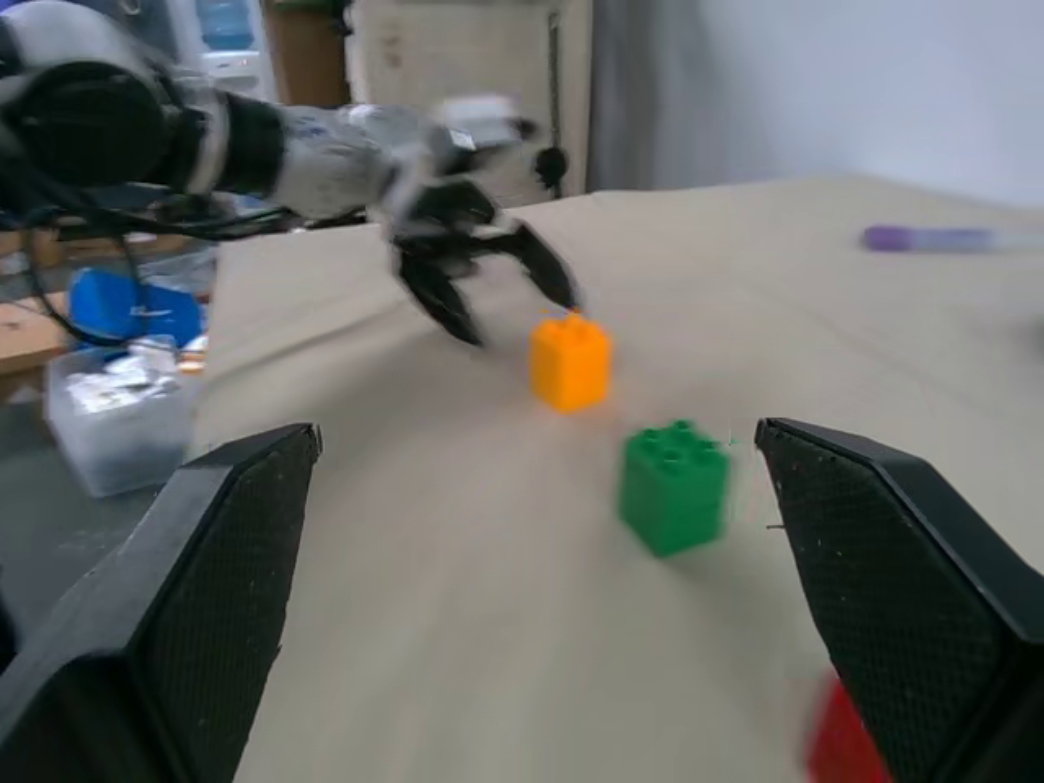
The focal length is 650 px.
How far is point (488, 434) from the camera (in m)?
0.33
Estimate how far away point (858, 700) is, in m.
0.08
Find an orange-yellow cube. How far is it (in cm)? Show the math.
Location: (571, 359)
Endpoints: (570, 314), (570, 411)
Span in the image = 411 - 314 = 97 px
Real span ≈ 5.2 cm
Depth = focal length · real span / span in the image = 650 · 5.2 / 97 = 34.8 cm
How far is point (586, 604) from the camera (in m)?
0.23
